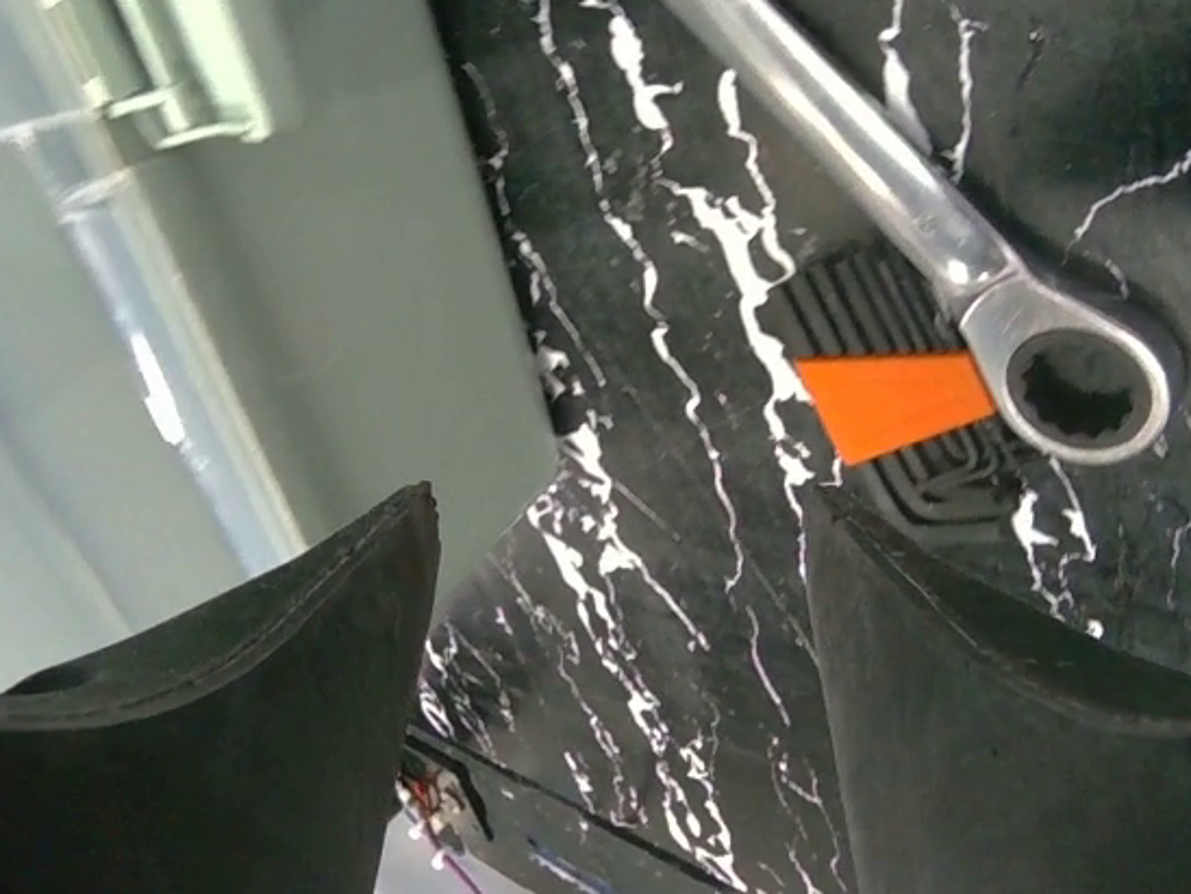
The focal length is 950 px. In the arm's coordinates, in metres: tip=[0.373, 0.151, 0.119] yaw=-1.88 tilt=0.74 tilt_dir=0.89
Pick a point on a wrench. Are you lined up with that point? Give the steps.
Wrench: at (1079, 359)
Spot straight below the gripper: (907, 264)
Offset right in the image ≈ 0.040 m
Offset up in the image ≈ -0.008 m
Image right, in the arm's axes = (cos(yaw), sin(yaw)) = (cos(-1.88), sin(-1.88)) = (-0.304, -0.953)
Image up, in the arm's axes = (-sin(yaw), cos(yaw)) = (0.953, -0.304)
Move = offset right * image right + offset up * image up = 0.040 * (-0.304, -0.953) + (-0.008) * (0.953, -0.304) = (-0.020, -0.036) m
New position = tip + move = (0.373, 0.151) + (-0.020, -0.036) = (0.353, 0.115) m
Distance to move = sqrt((-0.020)^2 + (-0.036)^2) = 0.041 m
Lined up (within 0.02 m)? 0.041 >= 0.02, so no
